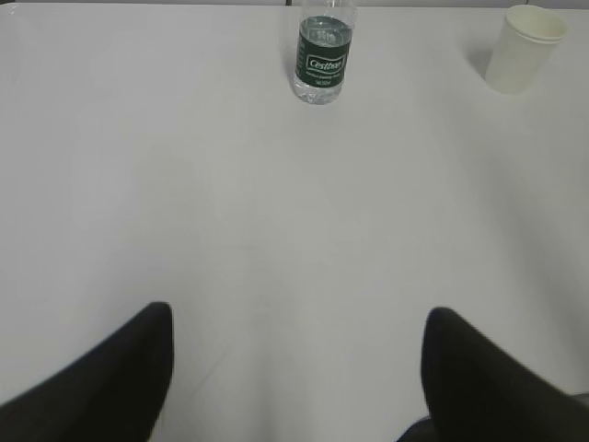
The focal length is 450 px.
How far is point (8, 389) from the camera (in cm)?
32.3
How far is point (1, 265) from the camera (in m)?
0.38
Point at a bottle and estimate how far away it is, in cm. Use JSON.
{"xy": [322, 55], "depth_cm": 49.4}
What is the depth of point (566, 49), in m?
0.66
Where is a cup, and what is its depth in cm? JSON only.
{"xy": [524, 51], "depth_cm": 54.3}
